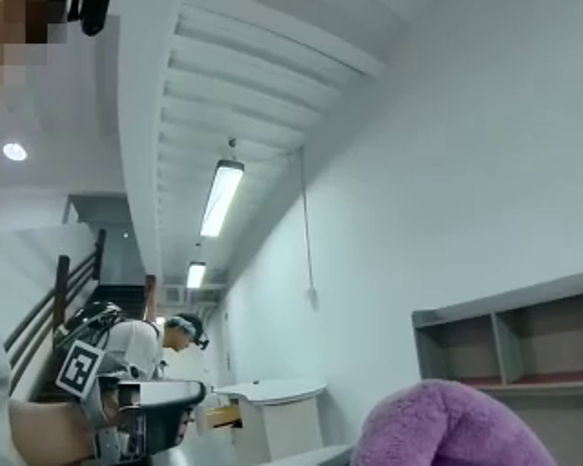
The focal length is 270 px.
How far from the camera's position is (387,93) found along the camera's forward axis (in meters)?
1.416

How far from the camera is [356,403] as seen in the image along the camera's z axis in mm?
1251

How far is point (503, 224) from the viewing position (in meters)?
0.699

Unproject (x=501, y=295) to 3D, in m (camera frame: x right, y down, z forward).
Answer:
(0.616, 0.164, 0.637)

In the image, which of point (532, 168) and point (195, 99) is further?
point (195, 99)

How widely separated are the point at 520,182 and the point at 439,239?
1.182 feet

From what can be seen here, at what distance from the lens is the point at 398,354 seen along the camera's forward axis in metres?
1.033

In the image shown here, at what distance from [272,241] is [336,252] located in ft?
3.916

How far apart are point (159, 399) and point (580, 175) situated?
1.026 metres

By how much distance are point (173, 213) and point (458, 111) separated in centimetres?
300.2

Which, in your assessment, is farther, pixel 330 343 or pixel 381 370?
pixel 330 343

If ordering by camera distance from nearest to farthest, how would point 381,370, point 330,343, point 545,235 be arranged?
1. point 545,235
2. point 381,370
3. point 330,343

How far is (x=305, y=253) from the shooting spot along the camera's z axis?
2038 mm

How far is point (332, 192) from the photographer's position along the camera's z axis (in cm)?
177.7

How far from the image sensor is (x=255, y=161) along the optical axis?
2.564 m

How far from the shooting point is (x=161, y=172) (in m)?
2.600

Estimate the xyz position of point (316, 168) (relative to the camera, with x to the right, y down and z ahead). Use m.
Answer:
(0.166, -0.472, 2.063)

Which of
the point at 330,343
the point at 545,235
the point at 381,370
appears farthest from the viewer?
the point at 330,343

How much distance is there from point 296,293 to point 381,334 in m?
1.014

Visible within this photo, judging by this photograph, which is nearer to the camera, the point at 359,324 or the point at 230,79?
the point at 359,324

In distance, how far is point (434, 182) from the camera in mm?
1012

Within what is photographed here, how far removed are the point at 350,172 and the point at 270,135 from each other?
94.2cm

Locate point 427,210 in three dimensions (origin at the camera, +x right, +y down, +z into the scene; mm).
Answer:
(530, -112, 1023)
